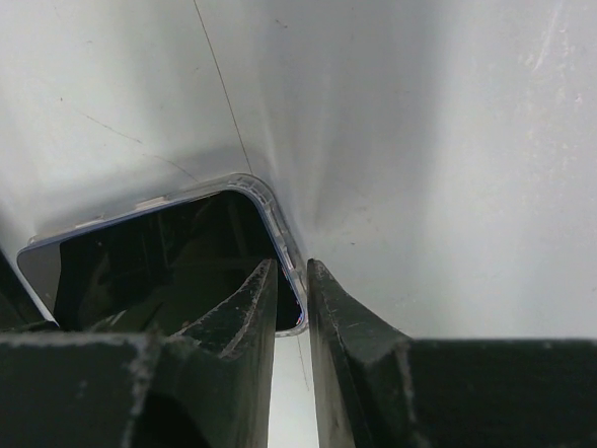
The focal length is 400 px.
1. Give me the depth of the spot at pixel (245, 1).
13 centimetres
2. Does the spot at pixel (453, 398) lie beyond 6 centimetres of the camera?
No
3. Estimate the real-world distance between the spot at pixel (74, 215) and the spot at pixel (245, 1).
14 centimetres
4. The spot at pixel (293, 169) vs the spot at pixel (363, 345), which is nearer the lens?
The spot at pixel (363, 345)
5. distance from camera to the spot at pixel (291, 60)?
13 centimetres
6. Which object lies further away from the lens, the spot at pixel (232, 352) or the spot at pixel (74, 215)?
The spot at pixel (74, 215)
